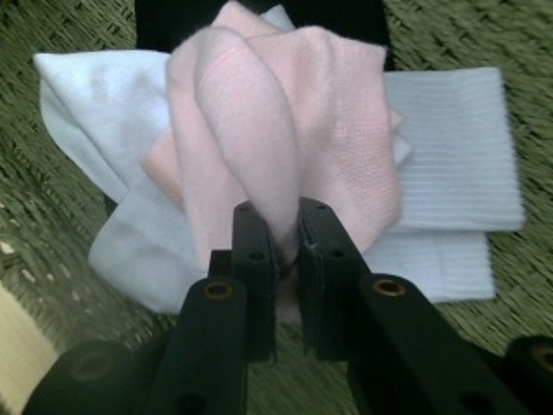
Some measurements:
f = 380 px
Estimate depth: the spot at [76, 249].
Options: 29.1 centimetres | 17.3 centimetres
17.3 centimetres
In this photo, does the spot at [432, 23] lie less than 30 centimetres from the point the shot was taken from?
Options: Yes | No
Yes
The spot at [99, 23] from the spot at [118, 203], distance?
Options: 10.2 centimetres | 21.5 centimetres
10.2 centimetres
farther from camera: the spot at [99, 23] than the spot at [495, 94]?
Options: Yes | No
Yes
camera distance: the spot at [142, 308] less than the spot at [332, 178]?
Options: Yes | No
No
Tell me how far into the scene the spot at [118, 203] sits, measured from the camera.
Options: 17.1 centimetres | 79.8 centimetres | 36.9 centimetres | 7.9 centimetres
17.1 centimetres
How far is the spot at [332, 178] located from the spot at [76, 249]?
Options: 13.0 centimetres | 45.0 centimetres | 24.2 centimetres | 7.0 centimetres
13.0 centimetres
